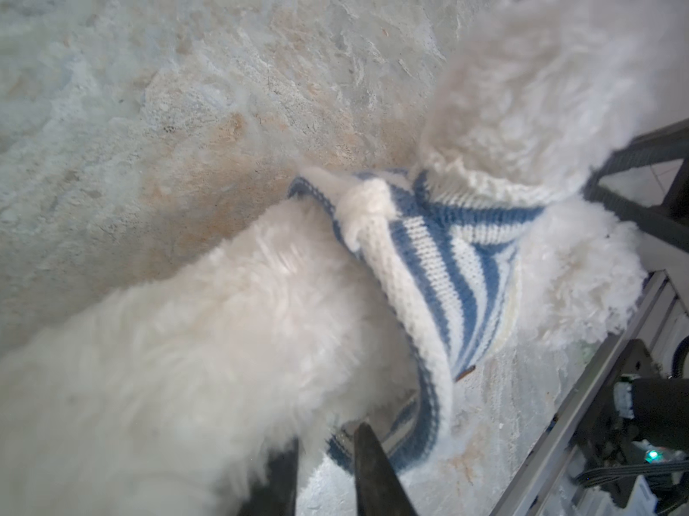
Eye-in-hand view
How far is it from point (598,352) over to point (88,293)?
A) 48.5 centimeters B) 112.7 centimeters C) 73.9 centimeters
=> A)
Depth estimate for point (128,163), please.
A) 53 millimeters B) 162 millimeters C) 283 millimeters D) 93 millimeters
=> B)
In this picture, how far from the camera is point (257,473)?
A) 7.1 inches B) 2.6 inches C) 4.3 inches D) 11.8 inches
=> B)
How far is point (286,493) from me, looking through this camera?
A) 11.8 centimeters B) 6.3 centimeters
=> B)
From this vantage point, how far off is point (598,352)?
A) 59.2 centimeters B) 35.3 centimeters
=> B)
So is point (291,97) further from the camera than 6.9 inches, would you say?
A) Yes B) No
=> A)
